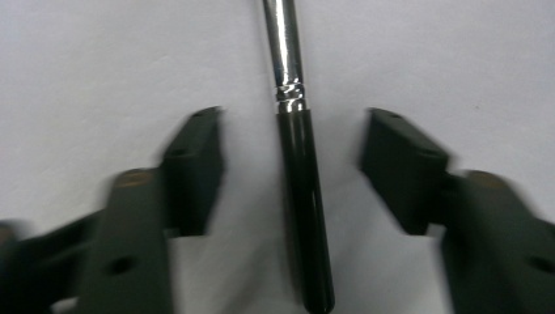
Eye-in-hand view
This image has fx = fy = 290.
**Tell me if the shiny silver ferrule at pixel (286, 45) is farther away than the surface at (64, 251). True or false?**
true

**depth from camera for the black handle at pixel (303, 196)
Use mm. A rough figure will do. Just the number.**
94

**Can you estimate how far the black handle at pixel (303, 196) is from the shiny silver ferrule at pixel (286, 45), in mm? A rough figure will do. Just the number.**
51

**The surface at (405, 155) or the surface at (405, 285): which one is nearer the camera?**
surface at (405, 155)

**Looking at this photo, what's the depth of the surface at (280, 121), in mm? A rough figure will do. Just the number.**
97

**i need the depth for the surface at (412, 30)
Use mm. A rough figure will do. Just the number.**
102

**From the surface at (280, 121), how far is the surface at (405, 155), in mm? A rough figure will do. Just the number.**
41

